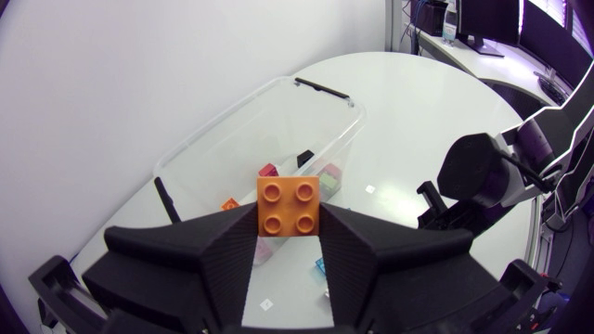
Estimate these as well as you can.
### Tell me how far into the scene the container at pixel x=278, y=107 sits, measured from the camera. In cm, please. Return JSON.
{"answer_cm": 39.0}

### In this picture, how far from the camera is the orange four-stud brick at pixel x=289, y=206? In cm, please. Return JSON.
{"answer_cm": 10.5}

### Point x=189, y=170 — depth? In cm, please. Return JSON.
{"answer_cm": 31.4}

